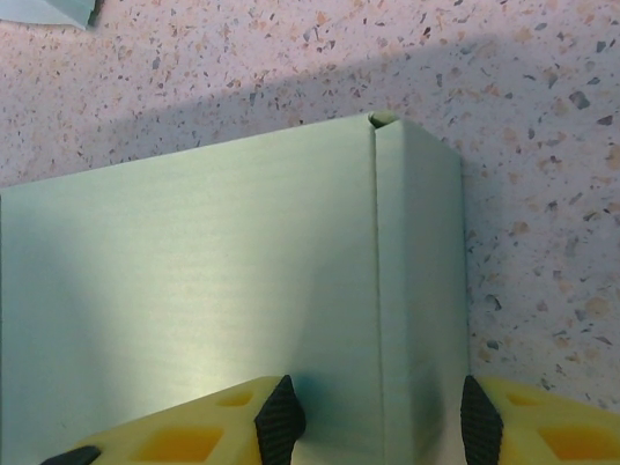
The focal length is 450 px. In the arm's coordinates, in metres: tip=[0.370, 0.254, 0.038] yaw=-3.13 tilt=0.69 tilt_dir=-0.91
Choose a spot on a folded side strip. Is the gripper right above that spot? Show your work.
Folded side strip: at (419, 296)
Spot straight below the gripper: (378, 399)
Error right in the image ≈ 0.010 m
Error up in the image ≈ 0.022 m
Image right, in the arm's axes = (cos(yaw), sin(yaw)) = (cos(-3.13), sin(-3.13)) = (-1.000, -0.012)
Image up, in the arm's axes = (-sin(yaw), cos(yaw)) = (0.012, -1.000)
Move = error right * image right + error up * image up = 0.010 * (-1.000, -0.012) + 0.022 * (0.012, -1.000) = (-0.010, -0.022) m
Goal = tip + move = (0.370, 0.254) + (-0.010, -0.022) = (0.360, 0.232) m
Distance to move = sqrt((-0.010)^2 + (-0.022)^2) = 0.024 m
Lined up (within 0.02 m)? 0.024 >= 0.02, so no
